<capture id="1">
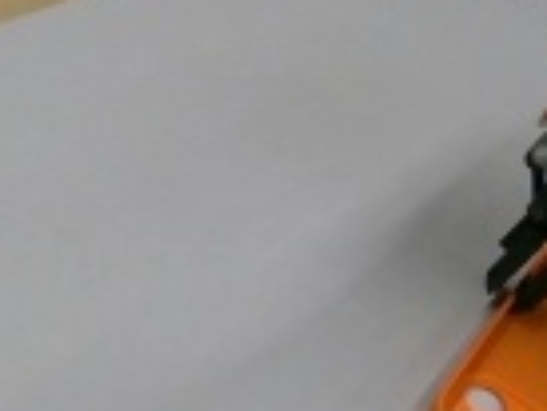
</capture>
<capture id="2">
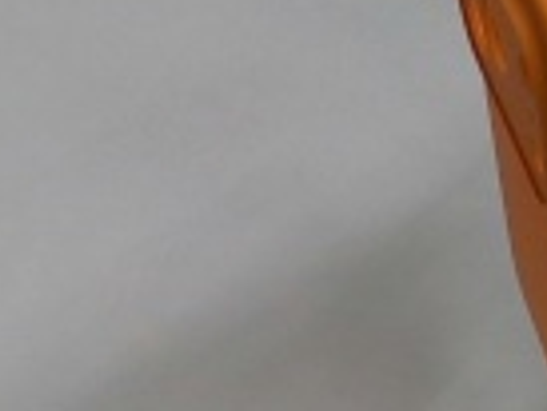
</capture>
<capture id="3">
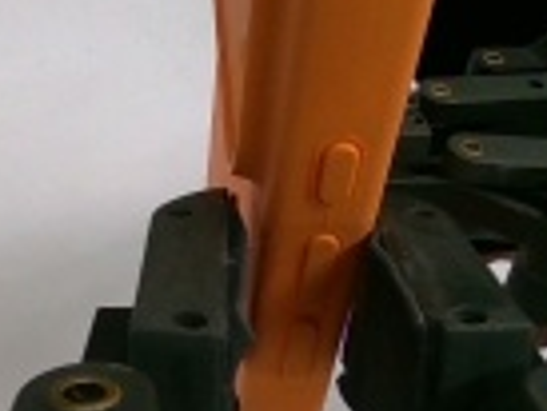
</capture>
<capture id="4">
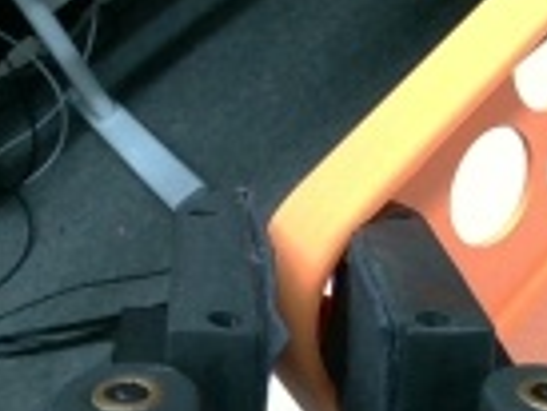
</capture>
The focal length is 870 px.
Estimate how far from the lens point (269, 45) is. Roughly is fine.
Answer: About 1631 millimetres.
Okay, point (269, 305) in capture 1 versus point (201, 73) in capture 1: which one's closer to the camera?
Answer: Point (269, 305) in capture 1 is closest.
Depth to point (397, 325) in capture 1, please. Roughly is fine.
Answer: About 362 millimetres from the camera.
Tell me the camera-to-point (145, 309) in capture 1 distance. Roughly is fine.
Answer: Close to 336 millimetres.
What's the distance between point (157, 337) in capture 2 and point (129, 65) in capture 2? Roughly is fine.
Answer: Roughly 174 millimetres in a straight line.
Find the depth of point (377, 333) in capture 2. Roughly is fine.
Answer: Roughly 343 millimetres.
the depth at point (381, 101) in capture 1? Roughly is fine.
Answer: 487 millimetres or so.
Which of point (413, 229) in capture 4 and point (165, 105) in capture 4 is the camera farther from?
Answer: That would be point (165, 105) in capture 4.
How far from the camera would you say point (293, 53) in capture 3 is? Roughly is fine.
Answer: 87 millimetres or so.
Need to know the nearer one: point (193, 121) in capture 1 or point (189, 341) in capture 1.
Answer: Point (189, 341) in capture 1 is closer.
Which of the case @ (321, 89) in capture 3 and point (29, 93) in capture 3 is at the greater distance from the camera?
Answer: Point (29, 93) in capture 3 is the more distant one.
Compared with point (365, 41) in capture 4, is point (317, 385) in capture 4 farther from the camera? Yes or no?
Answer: No
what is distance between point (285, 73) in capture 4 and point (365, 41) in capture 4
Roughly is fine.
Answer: Just about 148 millimetres.
